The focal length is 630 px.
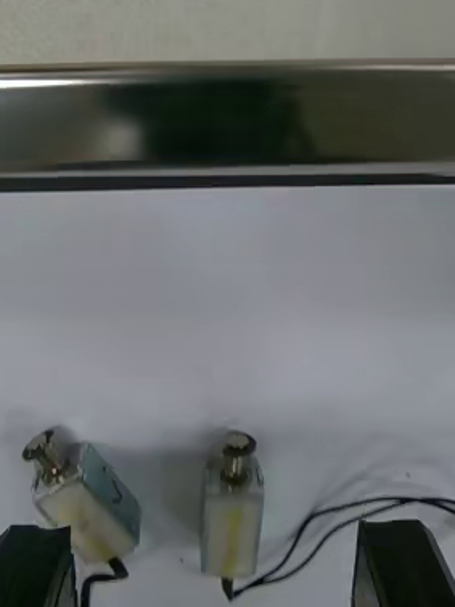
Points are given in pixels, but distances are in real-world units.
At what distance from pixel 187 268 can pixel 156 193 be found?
0.01 metres

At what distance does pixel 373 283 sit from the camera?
4.43 inches

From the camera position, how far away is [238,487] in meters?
0.12

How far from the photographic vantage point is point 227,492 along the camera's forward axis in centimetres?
12.2

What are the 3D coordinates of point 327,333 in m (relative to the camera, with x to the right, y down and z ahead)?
(0.018, 0.005, 0.117)

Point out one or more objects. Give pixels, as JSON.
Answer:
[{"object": "thin black cable", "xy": [368, 511]}]

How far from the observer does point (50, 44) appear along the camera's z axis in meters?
0.10

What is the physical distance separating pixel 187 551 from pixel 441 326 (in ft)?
0.23

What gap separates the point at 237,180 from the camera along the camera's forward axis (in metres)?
0.10

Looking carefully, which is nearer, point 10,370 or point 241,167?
point 241,167

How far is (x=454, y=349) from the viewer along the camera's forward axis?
4.73 inches

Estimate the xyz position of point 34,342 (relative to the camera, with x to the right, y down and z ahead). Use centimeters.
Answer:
(-3.4, 0.7, 11.3)

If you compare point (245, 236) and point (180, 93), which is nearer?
point (180, 93)

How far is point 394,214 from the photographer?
0.351 feet

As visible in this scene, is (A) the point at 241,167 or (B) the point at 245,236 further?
(B) the point at 245,236

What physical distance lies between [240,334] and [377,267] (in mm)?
27

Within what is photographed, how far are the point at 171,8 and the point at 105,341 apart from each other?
0.06 m

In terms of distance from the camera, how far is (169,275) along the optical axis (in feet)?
0.36
